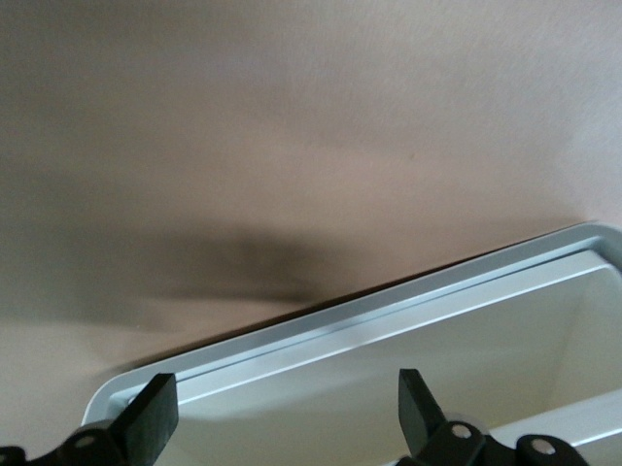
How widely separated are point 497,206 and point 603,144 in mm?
49

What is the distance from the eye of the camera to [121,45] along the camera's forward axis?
11.0 centimetres

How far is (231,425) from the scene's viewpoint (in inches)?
7.82

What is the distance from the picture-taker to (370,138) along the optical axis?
0.14 m

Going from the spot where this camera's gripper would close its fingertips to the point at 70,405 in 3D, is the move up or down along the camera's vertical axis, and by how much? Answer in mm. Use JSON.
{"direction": "down", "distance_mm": 35}

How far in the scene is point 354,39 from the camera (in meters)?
0.12

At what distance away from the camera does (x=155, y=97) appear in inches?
4.76

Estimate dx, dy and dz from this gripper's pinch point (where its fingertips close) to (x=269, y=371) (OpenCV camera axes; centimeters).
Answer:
(-1.0, 0.1, 1.2)

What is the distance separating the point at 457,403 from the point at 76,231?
0.22m

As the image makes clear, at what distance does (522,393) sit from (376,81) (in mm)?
201

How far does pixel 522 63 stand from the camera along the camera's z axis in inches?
5.27

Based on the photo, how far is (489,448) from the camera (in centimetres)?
10.1

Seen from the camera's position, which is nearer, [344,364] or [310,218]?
[310,218]

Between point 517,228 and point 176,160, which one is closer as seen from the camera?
point 176,160

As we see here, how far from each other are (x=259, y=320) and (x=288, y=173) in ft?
0.28

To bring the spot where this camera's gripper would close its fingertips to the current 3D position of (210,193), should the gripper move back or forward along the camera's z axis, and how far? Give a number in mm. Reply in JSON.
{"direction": "back", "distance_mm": 18}

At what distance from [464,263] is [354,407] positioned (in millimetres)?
98

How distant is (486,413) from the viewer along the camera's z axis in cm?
23.0

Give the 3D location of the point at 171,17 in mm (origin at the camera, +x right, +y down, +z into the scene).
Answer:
(-41, -64, 108)

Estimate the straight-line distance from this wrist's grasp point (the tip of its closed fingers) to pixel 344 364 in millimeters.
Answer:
31

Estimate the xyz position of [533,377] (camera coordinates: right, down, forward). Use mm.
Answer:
(126, 80, 214)

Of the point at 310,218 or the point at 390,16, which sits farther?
the point at 310,218

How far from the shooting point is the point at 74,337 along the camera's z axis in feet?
0.60

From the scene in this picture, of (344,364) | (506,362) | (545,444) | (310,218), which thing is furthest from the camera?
(506,362)

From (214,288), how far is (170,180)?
5.9 cm

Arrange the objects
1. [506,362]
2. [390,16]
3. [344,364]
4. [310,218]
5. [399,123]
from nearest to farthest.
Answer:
[390,16]
[399,123]
[310,218]
[344,364]
[506,362]

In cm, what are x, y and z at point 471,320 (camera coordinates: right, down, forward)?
(7.6, 4.0, 18.1)
